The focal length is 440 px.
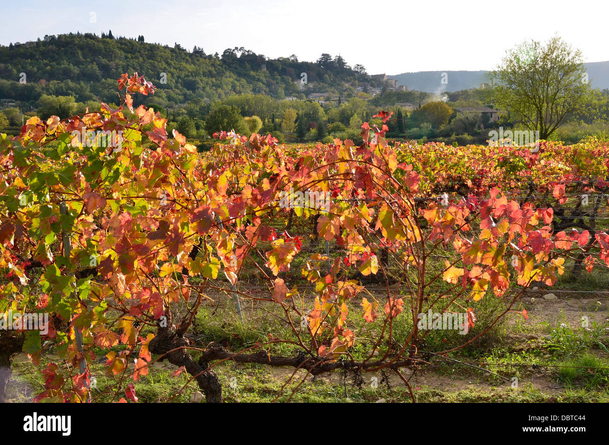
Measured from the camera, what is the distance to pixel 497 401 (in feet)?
9.70

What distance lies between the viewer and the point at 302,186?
160cm

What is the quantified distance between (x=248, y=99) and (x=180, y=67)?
14980 millimetres

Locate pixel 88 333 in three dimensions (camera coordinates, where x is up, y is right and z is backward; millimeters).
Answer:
(-470, -911, -1865)

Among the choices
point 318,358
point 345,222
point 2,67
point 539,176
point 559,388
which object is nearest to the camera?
point 345,222

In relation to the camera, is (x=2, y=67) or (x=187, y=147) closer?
(x=187, y=147)

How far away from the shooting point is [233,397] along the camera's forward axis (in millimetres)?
3062

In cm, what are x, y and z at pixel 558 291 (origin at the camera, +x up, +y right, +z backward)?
(-76, 279, -486)

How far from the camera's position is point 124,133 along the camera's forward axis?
1.83 m

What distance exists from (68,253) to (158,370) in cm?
186

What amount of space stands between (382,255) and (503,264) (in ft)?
13.3

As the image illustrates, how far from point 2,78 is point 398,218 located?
238 feet

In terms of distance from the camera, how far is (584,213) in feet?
20.4

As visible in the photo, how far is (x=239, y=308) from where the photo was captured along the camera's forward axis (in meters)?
4.07

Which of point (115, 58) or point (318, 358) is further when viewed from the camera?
point (115, 58)

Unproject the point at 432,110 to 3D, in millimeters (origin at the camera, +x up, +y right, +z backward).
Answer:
(13181, 15029, -52094)

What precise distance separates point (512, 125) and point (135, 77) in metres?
45.5

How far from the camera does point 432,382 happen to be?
3303mm

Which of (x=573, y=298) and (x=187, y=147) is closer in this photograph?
(x=187, y=147)

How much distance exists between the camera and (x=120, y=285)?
1.77 m

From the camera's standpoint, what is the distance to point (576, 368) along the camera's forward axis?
3.27 m

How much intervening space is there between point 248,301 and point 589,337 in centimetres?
313

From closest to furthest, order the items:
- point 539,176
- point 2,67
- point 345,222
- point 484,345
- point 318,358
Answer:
point 345,222 < point 318,358 < point 484,345 < point 539,176 < point 2,67
